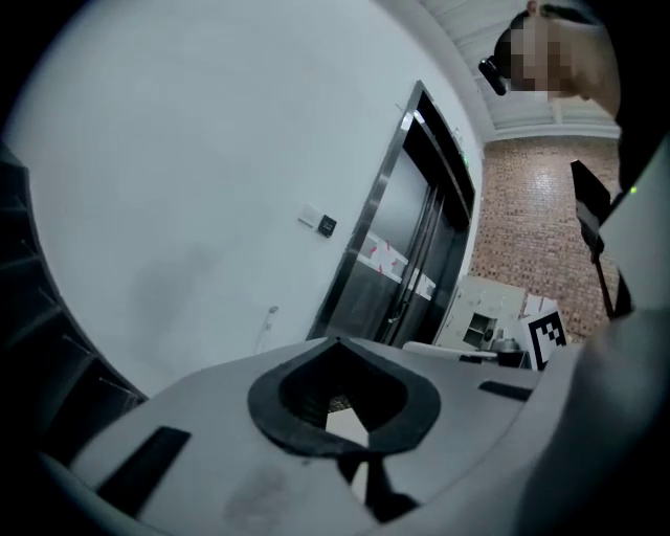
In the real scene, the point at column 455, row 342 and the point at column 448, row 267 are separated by 0.98 m, point to point.
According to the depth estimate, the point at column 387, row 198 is 1.18 m from the camera.
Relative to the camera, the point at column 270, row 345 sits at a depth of 0.73 m.
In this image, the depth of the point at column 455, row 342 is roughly 1.60 m.
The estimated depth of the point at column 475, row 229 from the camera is 2.00 m.
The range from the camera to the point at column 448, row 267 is 1.84 m.
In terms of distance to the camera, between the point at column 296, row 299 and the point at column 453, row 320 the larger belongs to the point at column 453, row 320.
